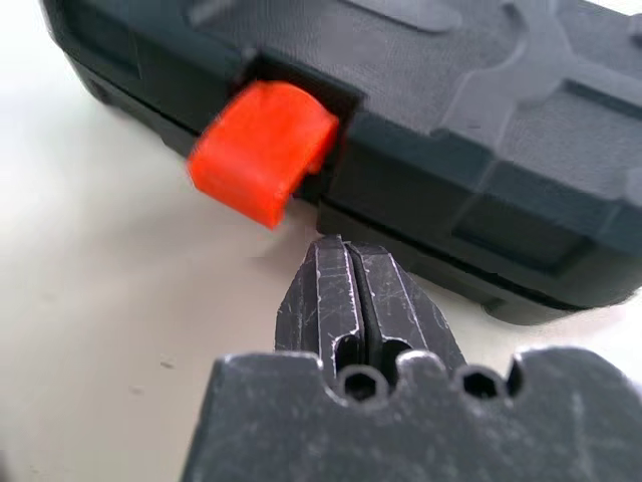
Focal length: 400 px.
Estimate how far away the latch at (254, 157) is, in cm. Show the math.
True size ≈ 3.6 cm
Edges: (222, 203), (304, 90)
Size in the image = √((304 − 222)² + (203 − 90)²) = 140 px
Distance from the camera = focal length × true size / size in the image = 400 × 3.6 / 140 = 10.3 cm
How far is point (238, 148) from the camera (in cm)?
9.7
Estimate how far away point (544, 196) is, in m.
0.093
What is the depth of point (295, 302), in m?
0.071
